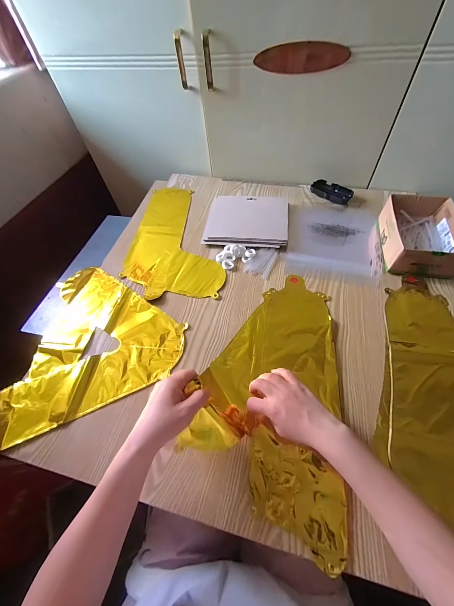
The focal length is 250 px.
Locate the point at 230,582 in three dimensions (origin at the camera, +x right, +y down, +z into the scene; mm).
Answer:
(5, 410, 365)

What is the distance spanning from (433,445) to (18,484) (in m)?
1.097

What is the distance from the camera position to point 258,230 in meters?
0.623

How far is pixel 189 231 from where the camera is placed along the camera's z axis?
66.7cm

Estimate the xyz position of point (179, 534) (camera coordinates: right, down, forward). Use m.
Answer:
(-0.077, 0.379, 0.407)

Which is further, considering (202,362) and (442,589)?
(202,362)

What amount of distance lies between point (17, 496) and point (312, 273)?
43.29 inches

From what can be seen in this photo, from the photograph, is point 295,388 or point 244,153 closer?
point 295,388

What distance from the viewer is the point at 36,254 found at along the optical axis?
99.0 cm

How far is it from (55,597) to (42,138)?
1.236 meters

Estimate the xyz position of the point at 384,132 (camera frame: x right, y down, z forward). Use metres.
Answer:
(0.388, -0.420, 0.615)

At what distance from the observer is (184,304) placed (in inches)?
20.99

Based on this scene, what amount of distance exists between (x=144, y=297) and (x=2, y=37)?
1013mm

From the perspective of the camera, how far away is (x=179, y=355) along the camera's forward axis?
46.6 centimetres

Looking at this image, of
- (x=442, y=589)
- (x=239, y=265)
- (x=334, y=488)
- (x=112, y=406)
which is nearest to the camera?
(x=442, y=589)

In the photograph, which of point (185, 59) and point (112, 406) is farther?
point (185, 59)

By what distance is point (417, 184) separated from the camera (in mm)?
751

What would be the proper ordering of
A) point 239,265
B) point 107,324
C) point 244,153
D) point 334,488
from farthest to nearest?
point 244,153
point 239,265
point 107,324
point 334,488

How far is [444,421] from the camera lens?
0.378 m

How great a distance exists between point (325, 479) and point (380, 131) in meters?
0.759

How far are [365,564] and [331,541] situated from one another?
4.4 cm

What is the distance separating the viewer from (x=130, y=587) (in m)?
0.425

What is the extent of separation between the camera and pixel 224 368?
1.448 ft
